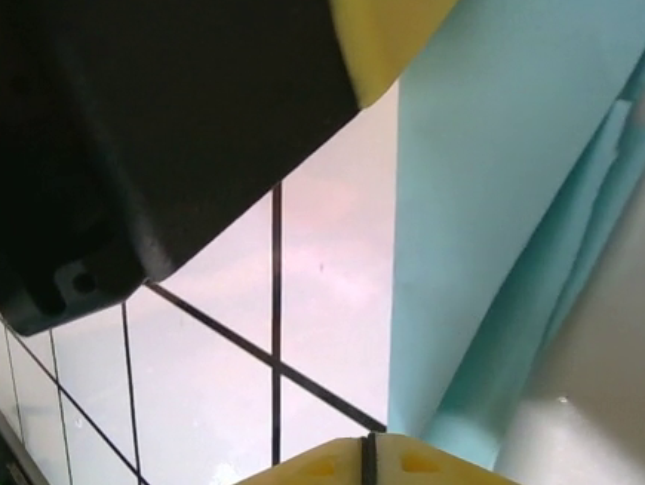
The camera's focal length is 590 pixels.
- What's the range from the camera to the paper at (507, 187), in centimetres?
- 9.8 centimetres
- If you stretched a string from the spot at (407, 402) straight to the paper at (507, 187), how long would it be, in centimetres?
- 5.4 centimetres
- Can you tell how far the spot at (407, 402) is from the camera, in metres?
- 0.126 metres
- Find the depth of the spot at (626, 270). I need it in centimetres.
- 8.5 centimetres
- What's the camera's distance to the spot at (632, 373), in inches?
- 3.4 inches
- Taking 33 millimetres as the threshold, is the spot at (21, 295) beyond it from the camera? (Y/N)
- Y
